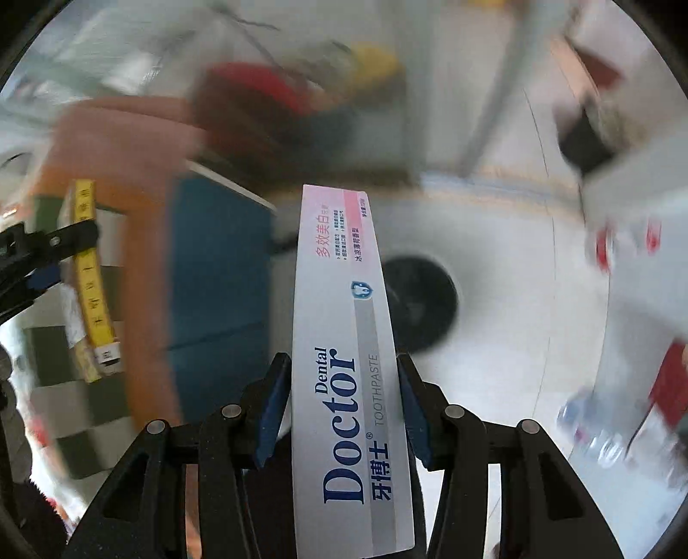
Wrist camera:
sensor-to-spot at (451, 247) distance ... 0.75 meters
blue panel position in the image ... (215, 266)
